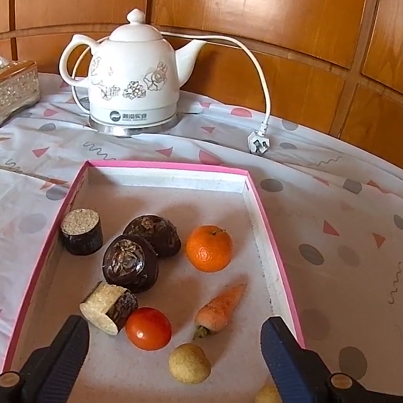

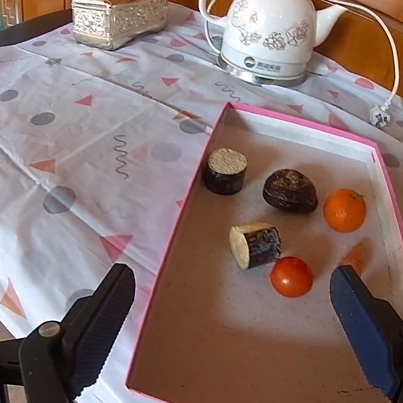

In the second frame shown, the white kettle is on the right.
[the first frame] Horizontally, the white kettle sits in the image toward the left.
